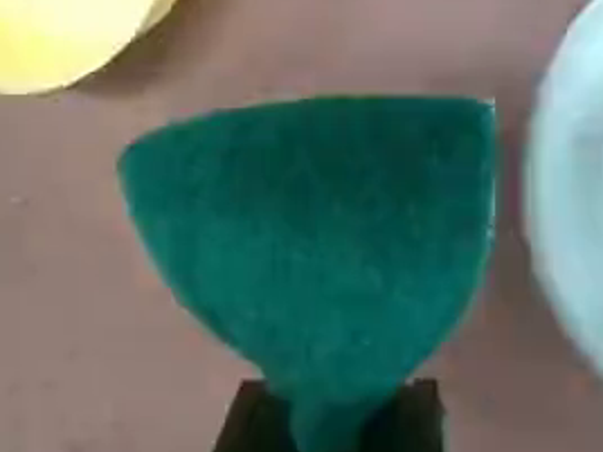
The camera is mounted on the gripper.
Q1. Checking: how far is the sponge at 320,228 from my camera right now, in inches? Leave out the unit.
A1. 5.0

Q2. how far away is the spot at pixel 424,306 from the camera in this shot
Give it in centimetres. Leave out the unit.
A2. 12.7

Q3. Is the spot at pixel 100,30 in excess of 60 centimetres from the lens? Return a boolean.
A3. False

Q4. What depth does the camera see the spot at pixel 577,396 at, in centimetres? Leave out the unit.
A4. 30.5

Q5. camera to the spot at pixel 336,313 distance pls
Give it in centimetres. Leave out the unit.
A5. 12.8

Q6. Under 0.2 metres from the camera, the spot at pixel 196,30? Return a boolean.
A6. False

